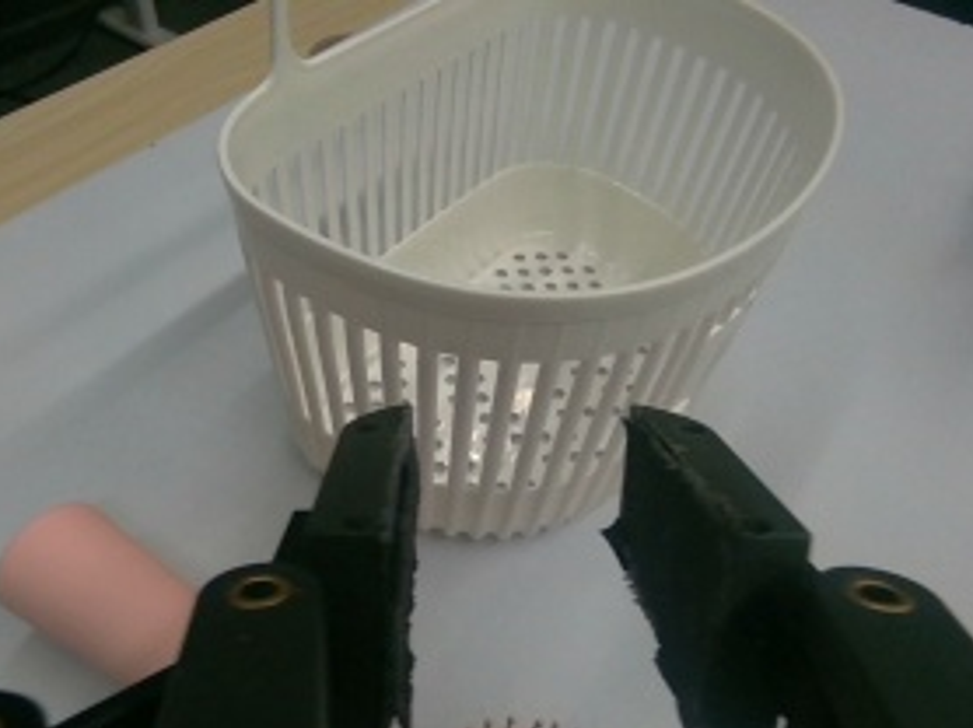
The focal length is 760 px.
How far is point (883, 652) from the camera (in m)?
0.06
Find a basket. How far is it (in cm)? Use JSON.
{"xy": [523, 173], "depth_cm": 27.4}
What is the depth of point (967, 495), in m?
0.24
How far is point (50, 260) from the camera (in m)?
0.27
